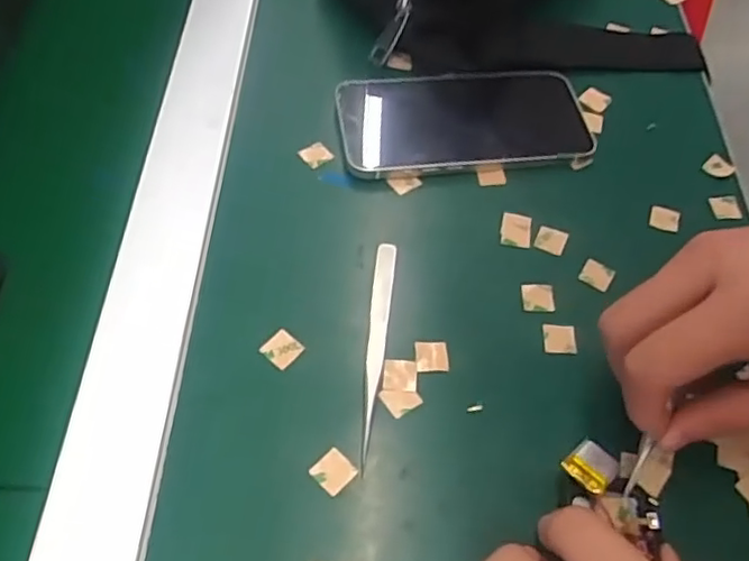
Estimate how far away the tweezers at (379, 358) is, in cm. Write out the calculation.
Edges: (387, 243), (362, 471)
Physical span across the view: about 10.8 cm
Span in pixels = sqrt((387 - 362)^2 + (471 - 243)^2) = 229 px
Focal length: about 690 px
Distance = focal length * physical span / span in pixels = 690 * 10.8 / 229 = 32.5 cm
